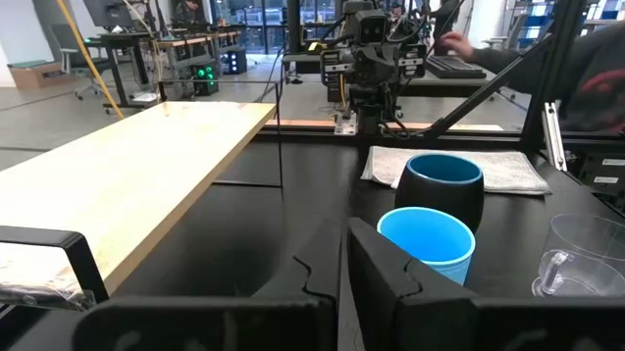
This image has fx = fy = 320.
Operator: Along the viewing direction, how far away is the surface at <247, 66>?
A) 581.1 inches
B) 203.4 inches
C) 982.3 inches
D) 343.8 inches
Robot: B
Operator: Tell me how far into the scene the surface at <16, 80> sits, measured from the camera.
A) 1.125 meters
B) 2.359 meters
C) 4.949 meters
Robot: C
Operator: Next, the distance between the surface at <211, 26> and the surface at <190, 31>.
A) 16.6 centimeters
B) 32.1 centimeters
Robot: B
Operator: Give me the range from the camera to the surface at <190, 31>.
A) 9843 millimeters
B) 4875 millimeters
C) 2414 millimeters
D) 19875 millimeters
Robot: B
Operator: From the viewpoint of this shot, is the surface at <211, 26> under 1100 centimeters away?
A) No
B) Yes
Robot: B
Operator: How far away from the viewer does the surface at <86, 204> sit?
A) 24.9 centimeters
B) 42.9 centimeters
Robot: A
